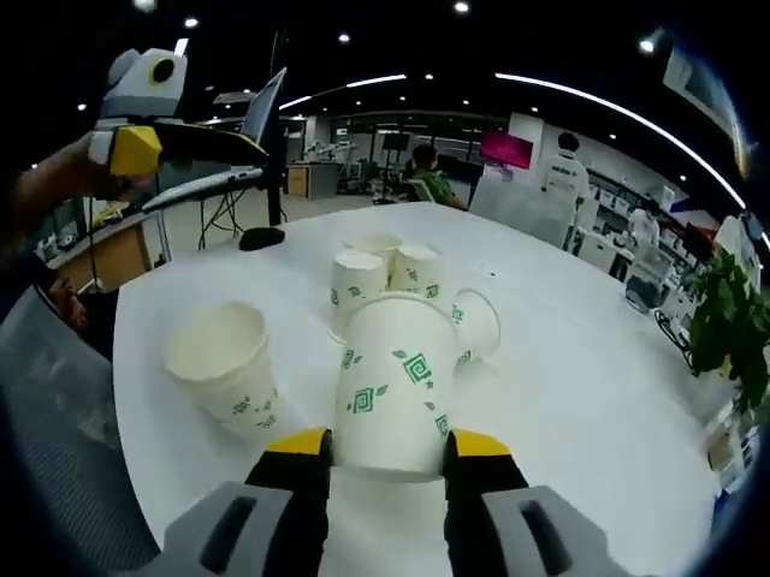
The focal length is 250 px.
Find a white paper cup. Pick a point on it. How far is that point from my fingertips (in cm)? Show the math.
Where the fingertips would meet: at (406, 412), depth ≈ 12.8 cm
White paper cup: at (474, 315), depth ≈ 22.3 cm
Forward = object depth - fingertip depth = 22.3 - 12.8 = 9.5 cm
Right of the fingertips ≈ 7.0 cm
Down from the fingertips ≈ -4.9 cm
Straight-line distance = √(forward² + right² + down²) = √(9.5² + 7.0² + (-4.9)²) = 12.8 cm
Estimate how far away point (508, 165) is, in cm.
239.4
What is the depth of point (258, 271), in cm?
38.2
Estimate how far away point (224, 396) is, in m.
0.114
